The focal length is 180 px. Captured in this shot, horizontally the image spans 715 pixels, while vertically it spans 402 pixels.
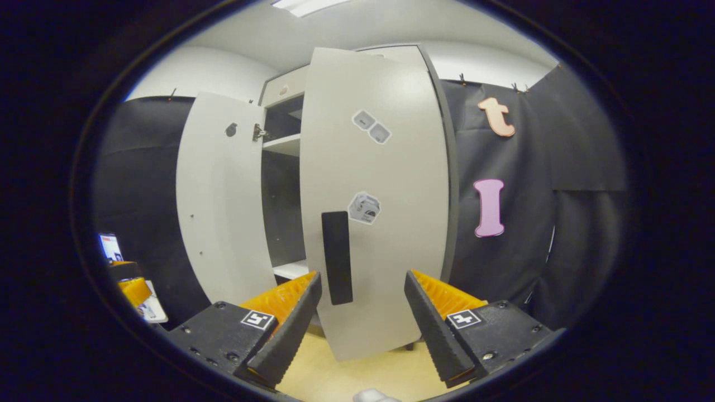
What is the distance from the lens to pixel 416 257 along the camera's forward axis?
30.6cm

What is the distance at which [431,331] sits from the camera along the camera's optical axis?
0.073 m

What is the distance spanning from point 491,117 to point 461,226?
2.341ft

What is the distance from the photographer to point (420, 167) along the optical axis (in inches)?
11.54

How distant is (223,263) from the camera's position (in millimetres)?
329

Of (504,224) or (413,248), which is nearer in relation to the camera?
(413,248)

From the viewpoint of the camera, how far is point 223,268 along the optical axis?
0.325 meters

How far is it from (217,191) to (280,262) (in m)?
0.342

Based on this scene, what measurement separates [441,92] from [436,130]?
113 millimetres

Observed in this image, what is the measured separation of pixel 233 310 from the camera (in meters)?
0.063

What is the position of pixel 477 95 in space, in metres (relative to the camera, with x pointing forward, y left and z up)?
(0.680, -0.701, 0.740)

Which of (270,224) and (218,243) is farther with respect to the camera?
(270,224)

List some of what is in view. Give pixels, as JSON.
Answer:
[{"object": "handle", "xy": [338, 258]}]

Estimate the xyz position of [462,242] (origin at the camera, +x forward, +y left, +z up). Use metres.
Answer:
(0.774, -0.516, -0.211)

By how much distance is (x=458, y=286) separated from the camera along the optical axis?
0.770 metres

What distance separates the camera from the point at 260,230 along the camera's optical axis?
0.467 m

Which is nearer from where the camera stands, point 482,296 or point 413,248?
point 413,248

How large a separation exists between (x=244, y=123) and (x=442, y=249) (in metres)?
0.611
